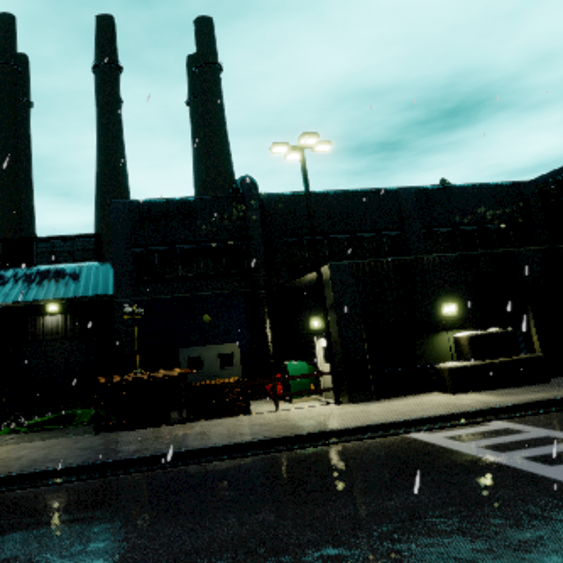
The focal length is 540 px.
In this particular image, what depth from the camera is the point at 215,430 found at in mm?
17294

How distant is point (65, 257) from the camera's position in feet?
117

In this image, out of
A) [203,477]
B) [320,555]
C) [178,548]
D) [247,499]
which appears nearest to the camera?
[320,555]

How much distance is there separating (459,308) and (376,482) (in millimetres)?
12488

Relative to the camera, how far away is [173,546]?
8.59 meters

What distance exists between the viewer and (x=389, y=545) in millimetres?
8122

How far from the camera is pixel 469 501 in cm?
972

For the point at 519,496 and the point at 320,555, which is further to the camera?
the point at 519,496

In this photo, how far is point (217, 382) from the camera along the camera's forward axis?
66.0 feet

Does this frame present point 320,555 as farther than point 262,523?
No

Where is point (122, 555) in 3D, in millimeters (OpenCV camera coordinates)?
(-2381, 3890, 8391)

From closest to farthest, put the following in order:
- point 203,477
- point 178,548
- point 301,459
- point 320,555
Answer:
1. point 320,555
2. point 178,548
3. point 203,477
4. point 301,459

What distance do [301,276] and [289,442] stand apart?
996 cm

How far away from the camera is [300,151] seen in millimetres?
21239

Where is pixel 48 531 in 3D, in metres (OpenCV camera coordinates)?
(-4.08, 4.21, 9.71)

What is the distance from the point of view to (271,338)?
88.6 feet

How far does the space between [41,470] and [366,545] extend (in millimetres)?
8684

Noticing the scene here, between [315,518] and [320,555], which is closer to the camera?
[320,555]

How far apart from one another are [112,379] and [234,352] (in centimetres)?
823

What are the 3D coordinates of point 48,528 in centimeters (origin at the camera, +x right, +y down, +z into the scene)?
(-415, 423, 988)

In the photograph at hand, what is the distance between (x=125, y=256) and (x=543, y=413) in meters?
18.4

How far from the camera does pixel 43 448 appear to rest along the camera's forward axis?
1661 centimetres

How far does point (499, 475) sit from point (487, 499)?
1.46 meters
